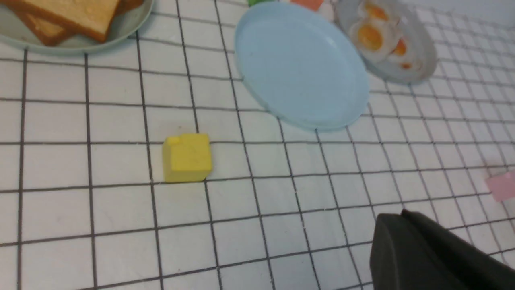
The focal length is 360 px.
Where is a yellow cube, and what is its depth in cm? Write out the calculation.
Position in the image: (186, 152)
Edge pixels: (162, 159), (211, 156)
Size in pixels = sqrt((211 - 162)**2 + (159 - 156)**2) = 49 px
Physical size ~ 4.2 cm
Distance = focal length * physical size / size in pixels = 360 * 4.2 / 49 = 30.9 cm
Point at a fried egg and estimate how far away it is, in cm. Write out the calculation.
Position in the image: (374, 34)
Edge pixels: (359, 21), (390, 52)
Size in pixels = sqrt((390 - 359)**2 + (52 - 21)**2) = 44 px
Physical size ~ 6.6 cm
Distance = focal length * physical size / size in pixels = 360 * 6.6 / 44 = 54.0 cm
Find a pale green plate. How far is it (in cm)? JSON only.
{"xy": [17, 35], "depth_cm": 31.0}
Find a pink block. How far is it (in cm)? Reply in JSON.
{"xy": [501, 182], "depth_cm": 50.5}
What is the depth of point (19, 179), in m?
0.27
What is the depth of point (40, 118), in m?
0.30
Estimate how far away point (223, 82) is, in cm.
39.6
